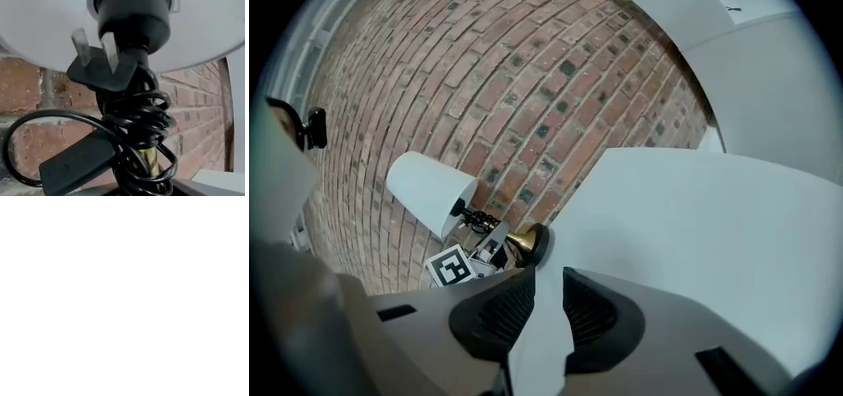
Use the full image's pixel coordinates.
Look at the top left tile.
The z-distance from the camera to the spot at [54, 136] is 12 cm.
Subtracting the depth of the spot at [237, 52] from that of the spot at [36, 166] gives -52 cm.
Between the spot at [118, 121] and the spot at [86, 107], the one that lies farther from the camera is the spot at [86, 107].
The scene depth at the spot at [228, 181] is 22 cm.
